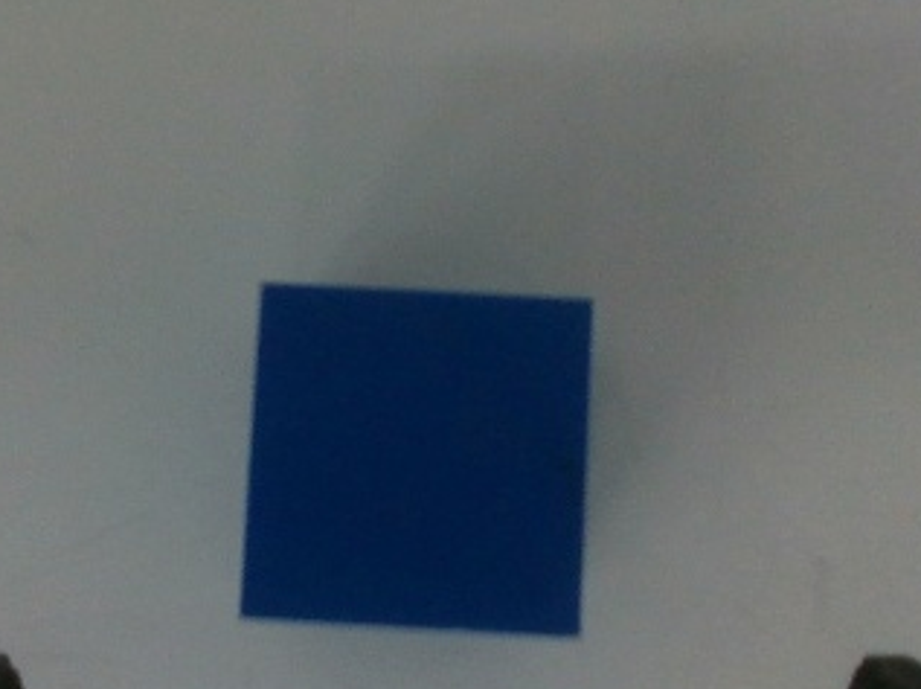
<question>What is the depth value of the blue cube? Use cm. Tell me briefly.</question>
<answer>The z-distance from the camera to the blue cube is 18.7 centimetres.</answer>
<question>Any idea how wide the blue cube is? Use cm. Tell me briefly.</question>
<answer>The span of the blue cube from edge to edge is 4.8 centimetres.</answer>
